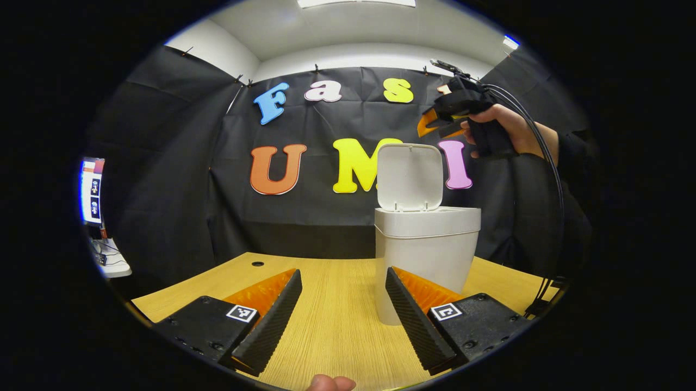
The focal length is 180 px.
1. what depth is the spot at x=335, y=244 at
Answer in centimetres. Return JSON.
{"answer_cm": 73.5}
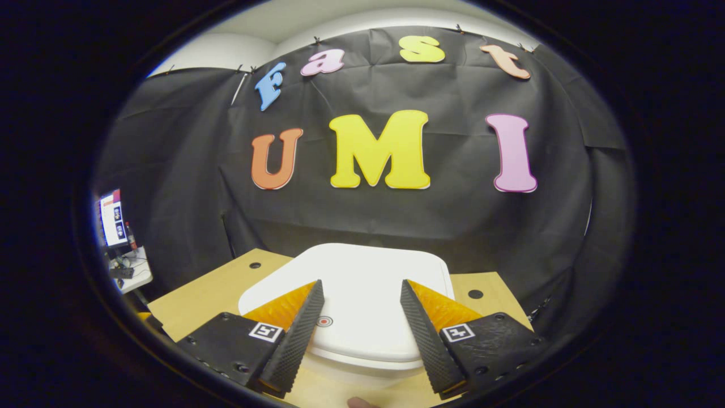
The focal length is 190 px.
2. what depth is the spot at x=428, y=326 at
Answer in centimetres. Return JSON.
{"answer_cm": 7.7}
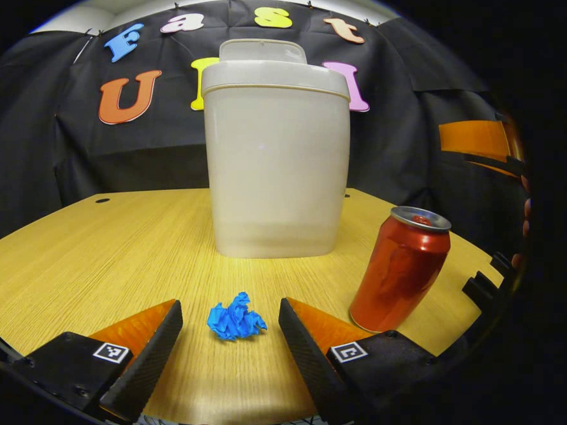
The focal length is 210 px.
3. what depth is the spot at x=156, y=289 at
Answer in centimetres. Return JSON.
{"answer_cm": 17.7}
